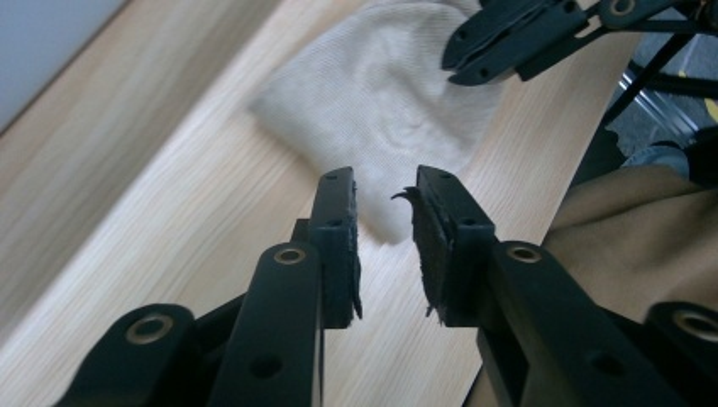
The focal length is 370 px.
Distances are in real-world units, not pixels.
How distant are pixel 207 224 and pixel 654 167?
31.9 centimetres

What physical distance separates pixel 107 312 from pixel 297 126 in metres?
0.102

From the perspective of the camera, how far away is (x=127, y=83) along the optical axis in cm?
14.6

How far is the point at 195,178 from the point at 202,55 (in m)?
0.053

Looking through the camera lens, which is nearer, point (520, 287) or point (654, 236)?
point (520, 287)

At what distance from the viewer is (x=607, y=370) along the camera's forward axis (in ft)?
0.162

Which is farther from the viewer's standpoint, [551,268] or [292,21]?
[292,21]

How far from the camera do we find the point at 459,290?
0.077m

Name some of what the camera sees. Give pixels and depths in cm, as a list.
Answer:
- cloth (390,94): 17.2 cm

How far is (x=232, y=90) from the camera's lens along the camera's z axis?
157 mm

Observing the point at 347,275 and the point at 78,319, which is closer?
the point at 347,275

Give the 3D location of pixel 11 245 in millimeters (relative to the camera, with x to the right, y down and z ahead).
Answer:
(-125, 15, 131)

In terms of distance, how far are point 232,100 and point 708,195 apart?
1.018ft

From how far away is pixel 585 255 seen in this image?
0.227m

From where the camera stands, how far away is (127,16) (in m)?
0.148

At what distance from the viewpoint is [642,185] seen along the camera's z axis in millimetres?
270

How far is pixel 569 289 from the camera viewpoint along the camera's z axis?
0.201 feet

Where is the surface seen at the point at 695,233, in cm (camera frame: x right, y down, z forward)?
(21.4, 1.9, 23.2)
